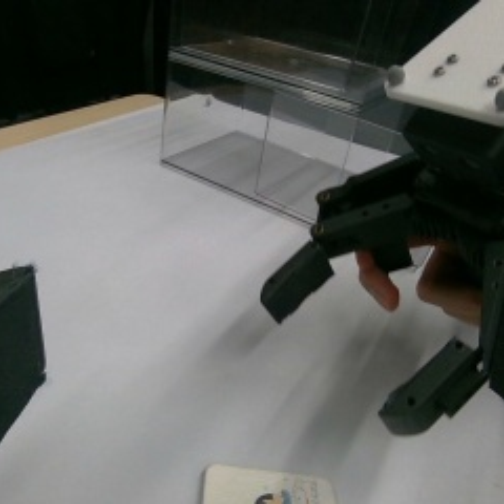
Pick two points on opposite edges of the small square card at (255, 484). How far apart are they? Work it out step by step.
Physical size: about 5.8 cm
Edge pixels: (204, 484), (328, 484)
Size in pixels = 328 - 204 = 124 px
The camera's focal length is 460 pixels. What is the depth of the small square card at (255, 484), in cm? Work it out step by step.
Distance from the camera = focal length * physical size / size in pixels = 460 * 5.8 / 124 = 21.5 cm
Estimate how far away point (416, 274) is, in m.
0.366
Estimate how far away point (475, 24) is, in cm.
16.8
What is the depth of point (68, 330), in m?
0.268
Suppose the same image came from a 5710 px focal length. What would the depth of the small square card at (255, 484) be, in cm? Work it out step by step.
Distance from the camera = focal length * physical size / size in pixels = 5710 * 5.8 / 124 = 267.1 cm
